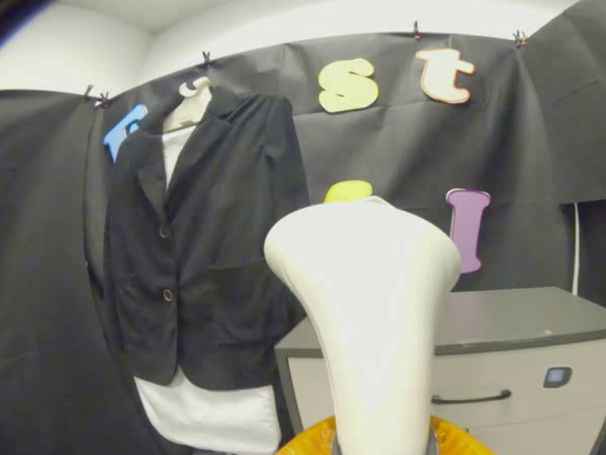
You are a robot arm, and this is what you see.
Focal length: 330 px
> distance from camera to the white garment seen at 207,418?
roughly 496 mm
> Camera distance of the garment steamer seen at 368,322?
roughly 116 mm
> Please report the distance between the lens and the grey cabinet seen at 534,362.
roughly 310 mm
